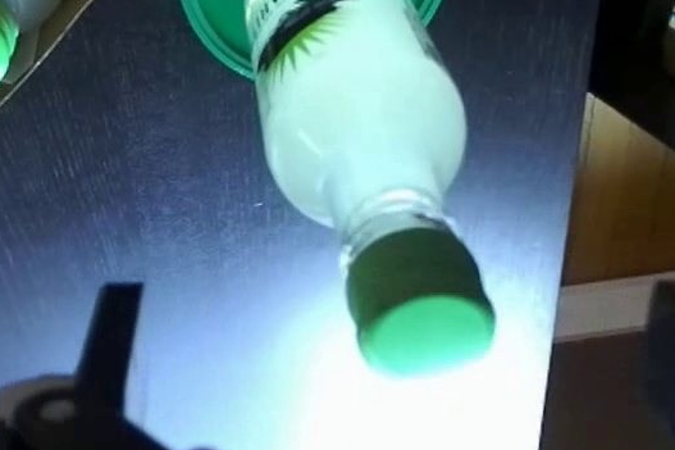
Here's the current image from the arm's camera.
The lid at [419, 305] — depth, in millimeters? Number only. 171
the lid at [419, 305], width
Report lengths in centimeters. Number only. 2.4
